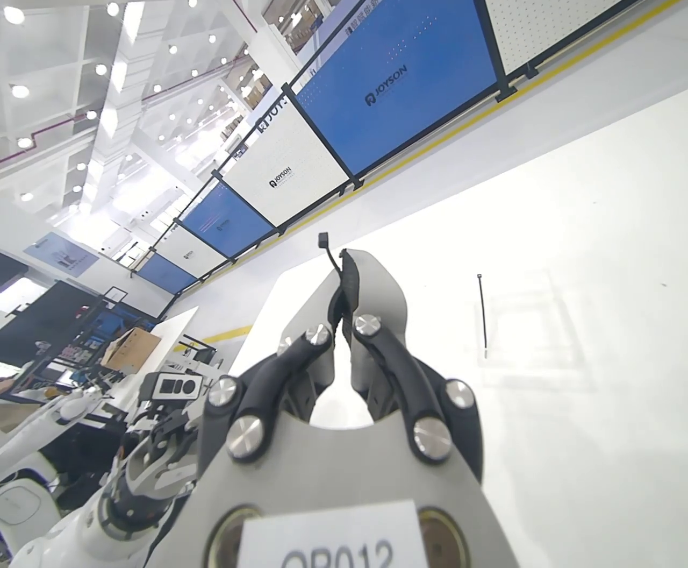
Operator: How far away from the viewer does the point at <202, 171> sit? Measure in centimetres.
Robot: 581.7 cm.
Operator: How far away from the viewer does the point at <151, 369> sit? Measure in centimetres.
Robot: 127.8 cm.
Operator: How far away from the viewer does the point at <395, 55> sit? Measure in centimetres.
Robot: 177.4 cm.
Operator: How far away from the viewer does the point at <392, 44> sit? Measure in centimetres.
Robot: 173.4 cm.
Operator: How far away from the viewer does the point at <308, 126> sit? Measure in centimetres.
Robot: 222.8 cm.
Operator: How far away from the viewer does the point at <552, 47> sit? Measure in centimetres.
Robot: 160.3 cm.
